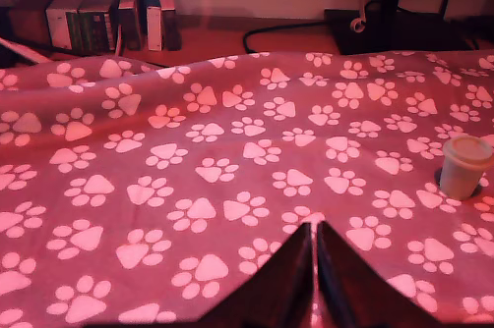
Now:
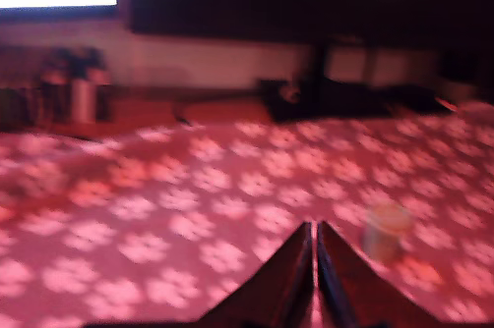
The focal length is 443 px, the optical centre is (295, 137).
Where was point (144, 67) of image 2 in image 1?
out of view
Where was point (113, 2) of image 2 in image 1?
out of view
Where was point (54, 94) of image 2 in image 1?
[124, 20]
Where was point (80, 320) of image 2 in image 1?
[159, 231]
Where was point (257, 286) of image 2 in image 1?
on the gripper
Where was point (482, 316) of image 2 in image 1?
out of view
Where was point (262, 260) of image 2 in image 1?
[331, 188]
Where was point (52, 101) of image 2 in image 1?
[124, 27]
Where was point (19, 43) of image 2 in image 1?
out of view
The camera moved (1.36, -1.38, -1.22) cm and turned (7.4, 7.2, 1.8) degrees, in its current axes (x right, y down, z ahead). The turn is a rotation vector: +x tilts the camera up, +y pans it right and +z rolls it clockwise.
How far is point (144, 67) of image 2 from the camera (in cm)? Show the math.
Match in image 1: out of view, so can't triangulate
Depth by eye ≈ 66.0 cm
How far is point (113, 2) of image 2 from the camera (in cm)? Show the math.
Match in image 1: out of view, so can't triangulate
Depth by eye ≈ 53.0 cm
